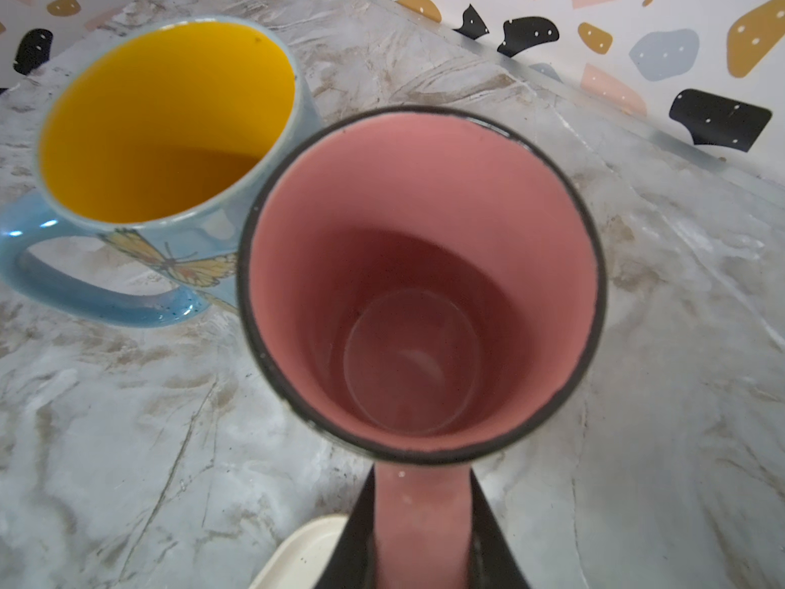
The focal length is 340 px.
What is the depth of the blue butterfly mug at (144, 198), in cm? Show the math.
Physical size ≈ 13.4 cm
Edges: (88, 318), (230, 18)
Size in pixels = √((230 - 88)² + (318 - 18)²) = 332 px
Depth = focal length × physical size / size in pixels = 340 × 13.4 / 332 = 13.7 cm
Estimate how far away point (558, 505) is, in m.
0.164
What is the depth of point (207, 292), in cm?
13.4
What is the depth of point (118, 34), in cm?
30.9
